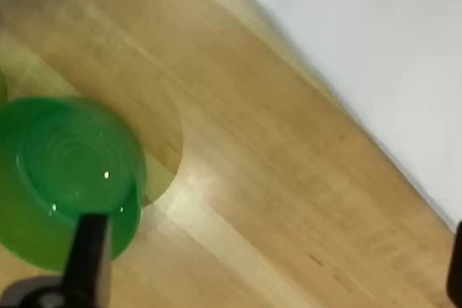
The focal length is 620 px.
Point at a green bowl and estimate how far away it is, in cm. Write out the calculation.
Position in the image: (57, 167)
Edges: (56, 99), (56, 270)
Apparent span = 270 − 99 = 171 px
True span ≈ 11.5 cm
Distance = focal length × true span ÷ apparent span = 620 × 11.5 ÷ 171 = 41.7 cm
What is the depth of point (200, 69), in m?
0.39
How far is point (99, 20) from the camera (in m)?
0.40
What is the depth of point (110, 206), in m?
0.44
